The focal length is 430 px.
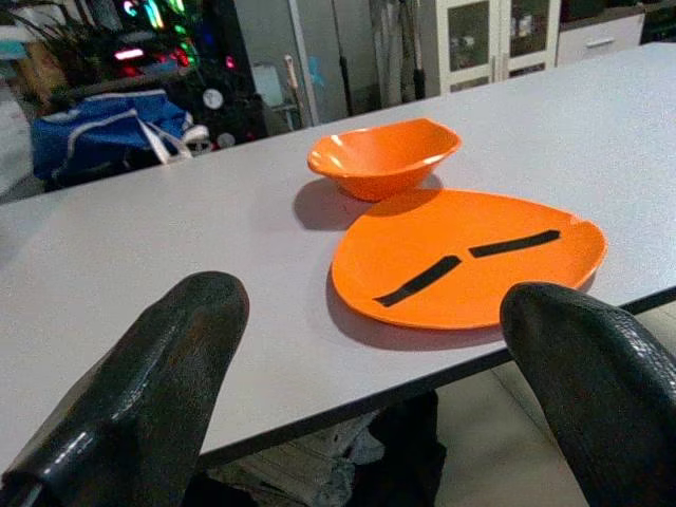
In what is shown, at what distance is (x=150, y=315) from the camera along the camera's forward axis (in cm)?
7.5

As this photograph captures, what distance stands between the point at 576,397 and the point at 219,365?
0.223 feet

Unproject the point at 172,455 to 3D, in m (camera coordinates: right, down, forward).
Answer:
(-0.027, 0.033, 0.069)

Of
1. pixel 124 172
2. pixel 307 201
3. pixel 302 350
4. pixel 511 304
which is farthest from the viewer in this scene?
pixel 124 172

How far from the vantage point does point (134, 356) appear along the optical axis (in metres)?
0.065

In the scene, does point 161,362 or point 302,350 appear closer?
point 161,362

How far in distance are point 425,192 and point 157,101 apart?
69.7 centimetres

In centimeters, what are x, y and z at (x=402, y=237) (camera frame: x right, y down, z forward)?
(5.7, -1.6, 40.9)

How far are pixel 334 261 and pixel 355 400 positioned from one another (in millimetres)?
142

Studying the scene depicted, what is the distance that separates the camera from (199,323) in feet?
0.252

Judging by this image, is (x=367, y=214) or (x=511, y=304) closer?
(x=511, y=304)

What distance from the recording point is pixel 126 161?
869 millimetres

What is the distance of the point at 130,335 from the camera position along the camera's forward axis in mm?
70

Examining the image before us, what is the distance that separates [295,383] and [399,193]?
26.6 cm

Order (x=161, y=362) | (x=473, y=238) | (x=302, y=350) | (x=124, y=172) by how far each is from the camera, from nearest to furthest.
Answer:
(x=161, y=362), (x=302, y=350), (x=473, y=238), (x=124, y=172)

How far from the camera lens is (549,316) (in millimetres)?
85

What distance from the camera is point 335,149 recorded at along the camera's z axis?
1.838 feet

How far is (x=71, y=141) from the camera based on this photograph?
0.815m

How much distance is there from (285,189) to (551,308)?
1.705 feet

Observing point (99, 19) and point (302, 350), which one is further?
point (99, 19)

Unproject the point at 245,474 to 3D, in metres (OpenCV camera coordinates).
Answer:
(-0.168, 0.382, 0.744)

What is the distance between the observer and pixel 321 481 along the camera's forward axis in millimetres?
719

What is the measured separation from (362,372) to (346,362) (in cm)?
1.4
